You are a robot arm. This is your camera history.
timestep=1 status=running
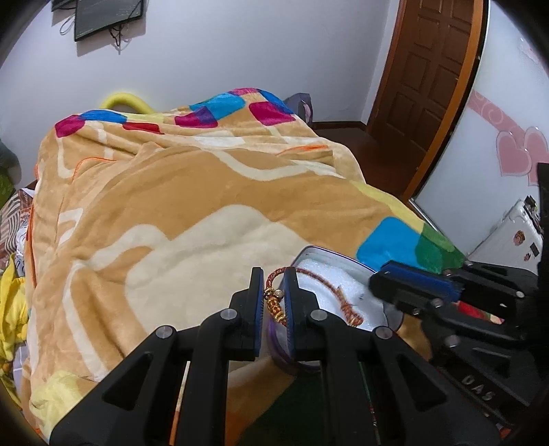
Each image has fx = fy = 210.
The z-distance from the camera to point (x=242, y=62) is 102.6cm.
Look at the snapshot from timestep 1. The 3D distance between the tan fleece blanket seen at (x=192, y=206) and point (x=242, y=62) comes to 127.0cm.
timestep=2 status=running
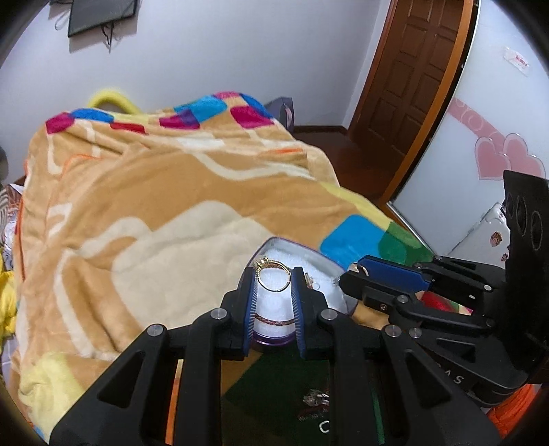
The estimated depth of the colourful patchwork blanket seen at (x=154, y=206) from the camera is 21.1cm.
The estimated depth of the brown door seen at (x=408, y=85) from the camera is 120.9cm.
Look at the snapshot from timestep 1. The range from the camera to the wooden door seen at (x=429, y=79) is 103.5cm.
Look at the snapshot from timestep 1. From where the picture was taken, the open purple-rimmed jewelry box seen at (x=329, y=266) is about 17.2cm away.
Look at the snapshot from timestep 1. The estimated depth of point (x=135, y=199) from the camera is 19.4cm.
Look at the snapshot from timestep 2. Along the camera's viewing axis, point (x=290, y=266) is 18.7cm out.
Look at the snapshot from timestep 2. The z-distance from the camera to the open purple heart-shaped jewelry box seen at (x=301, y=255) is 19.5cm.
